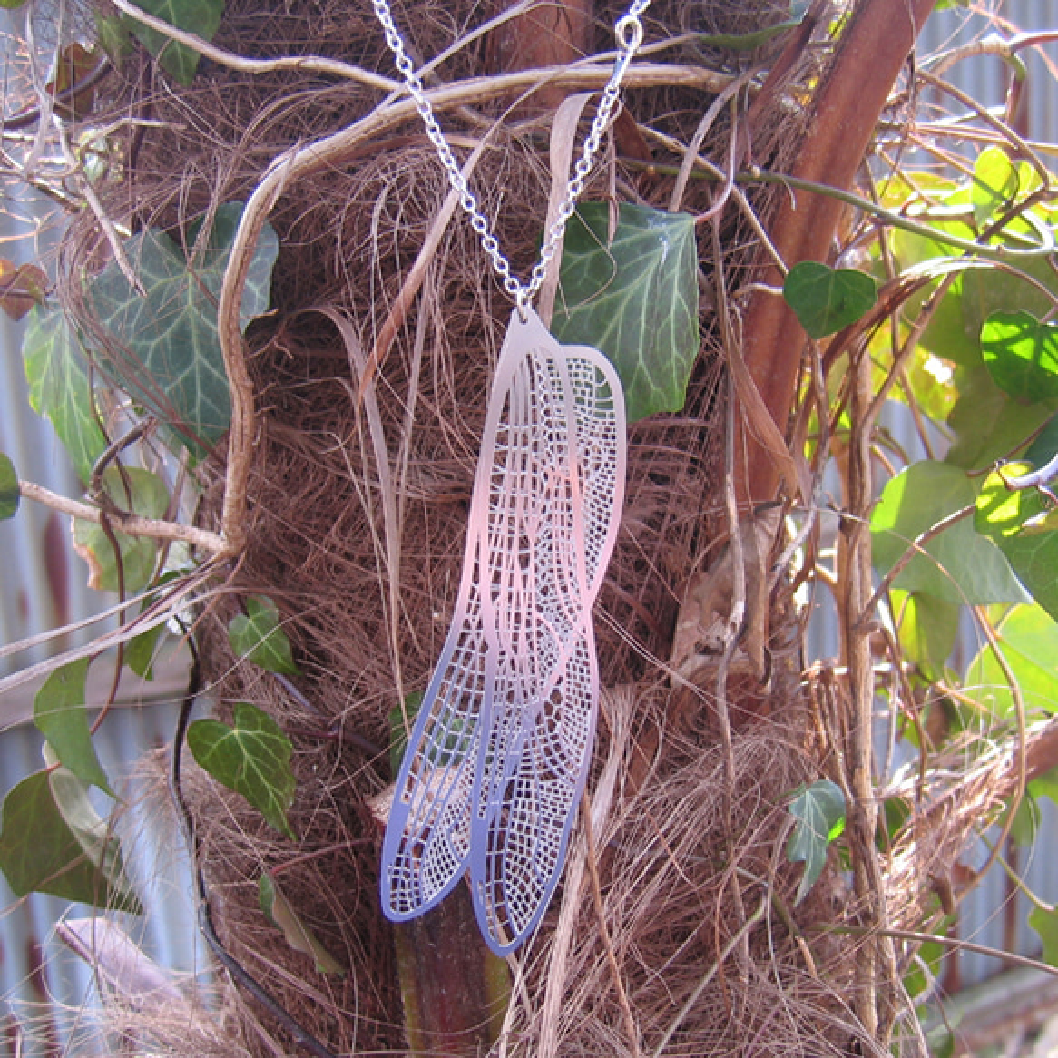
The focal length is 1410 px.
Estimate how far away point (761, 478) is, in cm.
24.4
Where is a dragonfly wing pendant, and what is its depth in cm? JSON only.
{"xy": [518, 648], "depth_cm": 21.3}
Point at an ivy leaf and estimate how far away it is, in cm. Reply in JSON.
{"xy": [178, 325], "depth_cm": 22.5}
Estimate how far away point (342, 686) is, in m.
0.242
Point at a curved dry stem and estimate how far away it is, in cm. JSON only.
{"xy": [334, 158], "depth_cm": 21.5}
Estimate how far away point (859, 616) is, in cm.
26.6
